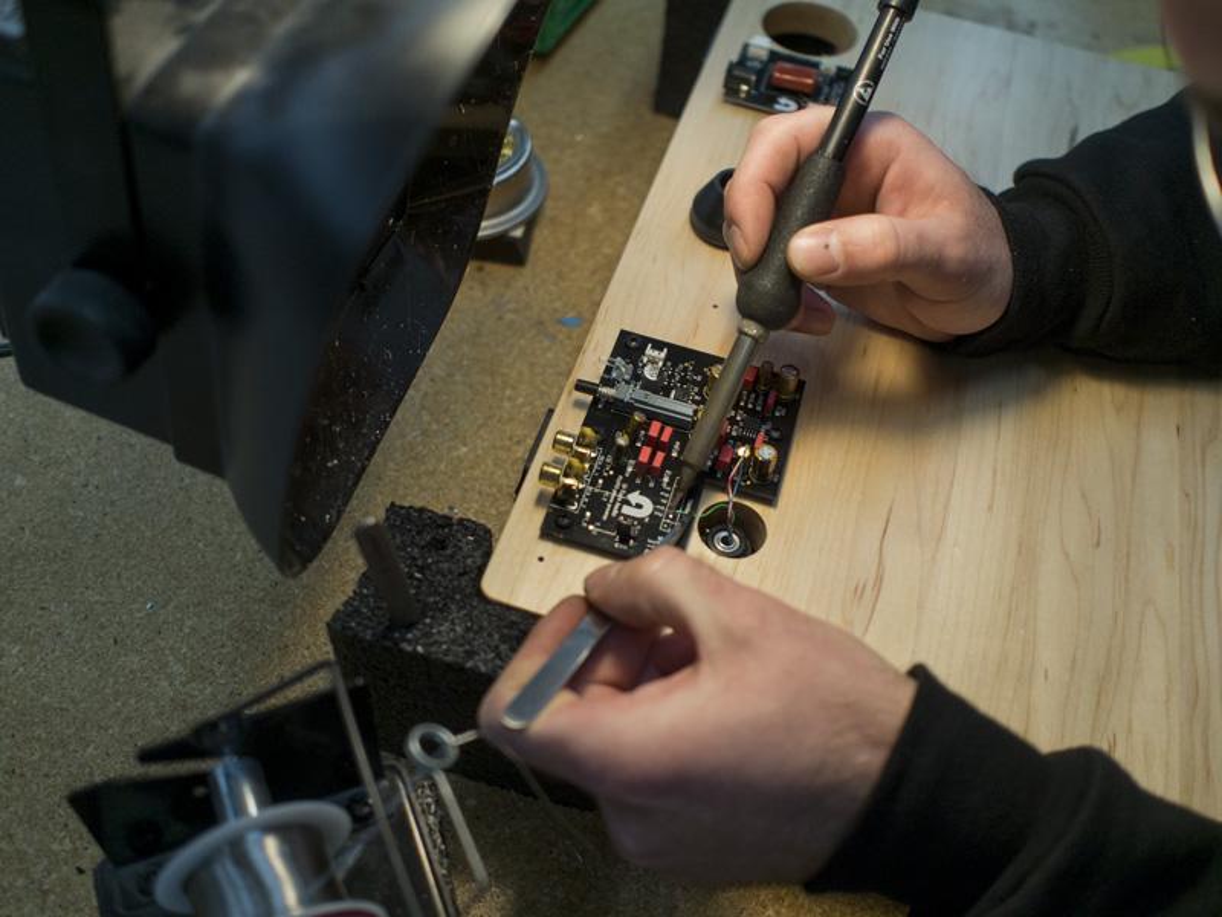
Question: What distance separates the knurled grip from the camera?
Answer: Around 17.8 inches.

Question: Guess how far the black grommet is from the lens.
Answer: Around 20.7 inches.

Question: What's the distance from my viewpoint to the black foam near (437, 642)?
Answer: Around 17.4 inches.

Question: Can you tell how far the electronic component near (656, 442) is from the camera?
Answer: Around 18.4 inches.

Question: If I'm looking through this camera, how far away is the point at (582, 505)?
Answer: Around 18.0 inches.

